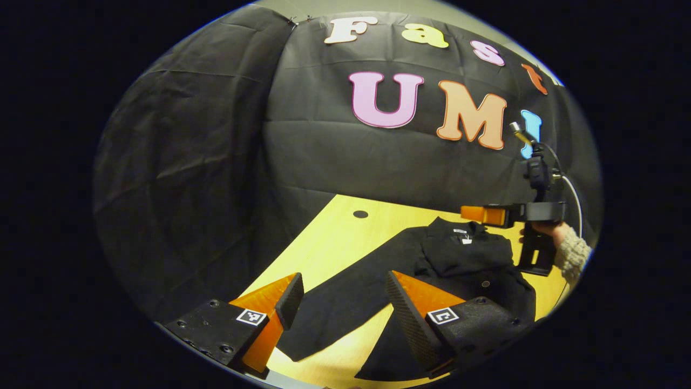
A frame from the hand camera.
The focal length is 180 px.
Of the spot at pixel (283,228) and the spot at pixel (364,77), which one is farther from the camera?
[1] the spot at pixel (364,77)
[2] the spot at pixel (283,228)
Answer: [2]
What distance separates the spot at pixel (283,228) from the spot at pixel (358,166)?
[1] 58.5 centimeters
[2] 112.6 centimeters
[3] 216.4 centimeters
[4] 30.4 centimeters
Answer: [1]
From this vantage point, how far off is the spot at pixel (268,153)?
[1] 792.6 centimeters
[2] 79.0 centimeters
[3] 170.4 centimeters
[4] 367.5 centimeters
Answer: [2]
In this photo, does the spot at pixel (408,257) lie less than 20 centimeters from the point the shot was taken from?
[1] Yes
[2] No
Answer: [2]
